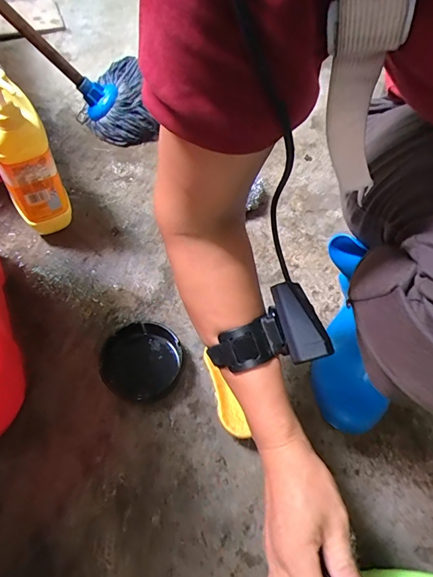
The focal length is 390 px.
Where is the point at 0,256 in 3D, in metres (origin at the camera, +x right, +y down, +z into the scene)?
(-0.336, -0.050, 0.584)

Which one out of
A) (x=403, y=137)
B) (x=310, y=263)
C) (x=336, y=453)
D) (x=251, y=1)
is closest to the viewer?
(x=251, y=1)

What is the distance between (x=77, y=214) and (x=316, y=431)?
18.83 inches

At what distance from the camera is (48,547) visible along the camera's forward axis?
39.3cm

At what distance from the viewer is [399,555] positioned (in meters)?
0.407

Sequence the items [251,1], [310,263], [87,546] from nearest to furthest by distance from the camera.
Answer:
1. [251,1]
2. [87,546]
3. [310,263]

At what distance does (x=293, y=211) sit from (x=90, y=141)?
1.407 ft

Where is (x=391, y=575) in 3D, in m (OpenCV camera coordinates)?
(0.158, 0.262, 0.365)

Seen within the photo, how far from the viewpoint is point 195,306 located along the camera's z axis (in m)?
0.337

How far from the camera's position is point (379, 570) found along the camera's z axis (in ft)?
1.234

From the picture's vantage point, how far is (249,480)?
0.434 m

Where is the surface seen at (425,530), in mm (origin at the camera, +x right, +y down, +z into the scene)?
(218, 253, 422)

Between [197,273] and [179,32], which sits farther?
[197,273]

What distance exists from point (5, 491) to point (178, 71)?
457mm

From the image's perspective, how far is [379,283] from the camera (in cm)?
22.8

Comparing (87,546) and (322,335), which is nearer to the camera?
(322,335)

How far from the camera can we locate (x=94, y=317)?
1.773ft

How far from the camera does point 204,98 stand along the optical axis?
0.190 m

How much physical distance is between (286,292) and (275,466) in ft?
0.460

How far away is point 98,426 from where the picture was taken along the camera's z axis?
45.6 cm

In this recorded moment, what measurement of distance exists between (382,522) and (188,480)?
0.683 feet

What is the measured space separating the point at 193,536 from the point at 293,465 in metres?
0.176

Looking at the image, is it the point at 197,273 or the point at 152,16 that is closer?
the point at 152,16
